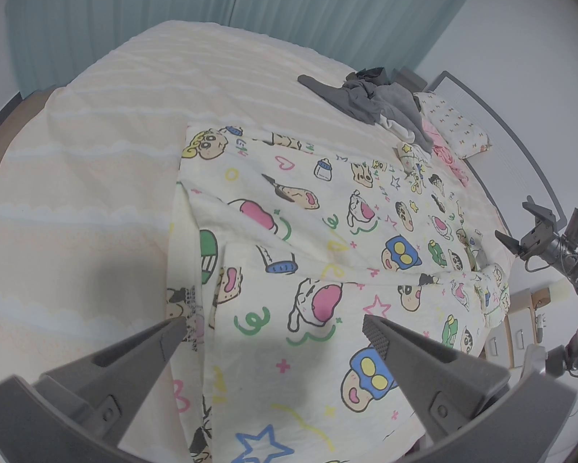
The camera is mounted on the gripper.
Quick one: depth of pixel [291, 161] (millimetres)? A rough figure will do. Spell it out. Two hundred five millimetres.
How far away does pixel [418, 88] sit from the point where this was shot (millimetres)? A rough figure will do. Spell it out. One thousand two hundred twenty-nine millimetres.
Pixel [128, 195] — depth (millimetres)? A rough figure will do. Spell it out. One hundred fifteen millimetres.
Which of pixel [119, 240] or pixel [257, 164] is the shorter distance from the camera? Pixel [119, 240].
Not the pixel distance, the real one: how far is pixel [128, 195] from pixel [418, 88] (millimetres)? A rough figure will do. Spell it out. Two thousand one hundred fifteen millimetres.
